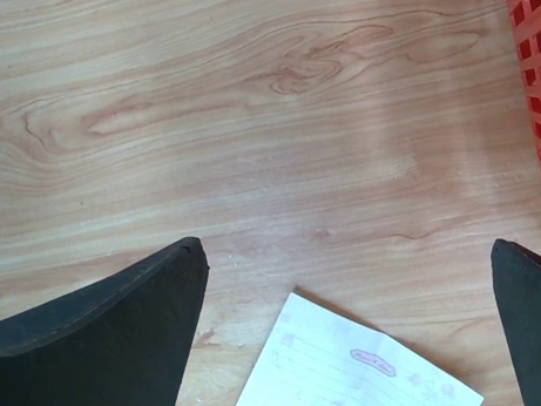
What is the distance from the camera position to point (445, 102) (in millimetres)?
294

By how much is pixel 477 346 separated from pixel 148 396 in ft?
0.84

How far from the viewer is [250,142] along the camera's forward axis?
1.076ft

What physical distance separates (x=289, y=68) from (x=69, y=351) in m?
0.26

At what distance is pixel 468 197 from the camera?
29.9 cm

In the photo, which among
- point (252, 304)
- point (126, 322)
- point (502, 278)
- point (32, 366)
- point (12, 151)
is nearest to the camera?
point (32, 366)

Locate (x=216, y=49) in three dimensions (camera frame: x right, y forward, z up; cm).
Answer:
(-3.3, 32.4, 9.7)

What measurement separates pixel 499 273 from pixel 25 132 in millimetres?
326

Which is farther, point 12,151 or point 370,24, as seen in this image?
point 12,151

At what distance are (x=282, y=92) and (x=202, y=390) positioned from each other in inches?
8.31

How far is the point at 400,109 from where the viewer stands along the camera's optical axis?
30.1 cm

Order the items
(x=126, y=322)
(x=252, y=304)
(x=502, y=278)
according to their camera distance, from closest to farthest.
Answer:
(x=126, y=322) < (x=502, y=278) < (x=252, y=304)

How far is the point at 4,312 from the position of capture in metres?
0.39

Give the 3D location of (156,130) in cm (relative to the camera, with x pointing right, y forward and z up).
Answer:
(-7.2, 34.2, 4.7)

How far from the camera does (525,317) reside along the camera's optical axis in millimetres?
120

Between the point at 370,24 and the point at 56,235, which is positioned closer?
the point at 370,24

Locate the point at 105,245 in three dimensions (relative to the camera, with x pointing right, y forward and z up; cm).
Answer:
(-10.9, 36.3, -2.9)

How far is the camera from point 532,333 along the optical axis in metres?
0.12

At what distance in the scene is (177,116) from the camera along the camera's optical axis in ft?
1.11

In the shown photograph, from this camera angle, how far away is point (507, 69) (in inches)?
11.10

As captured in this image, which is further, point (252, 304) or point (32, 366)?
point (252, 304)

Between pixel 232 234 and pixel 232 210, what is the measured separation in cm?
1.6

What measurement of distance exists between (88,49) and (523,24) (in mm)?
266
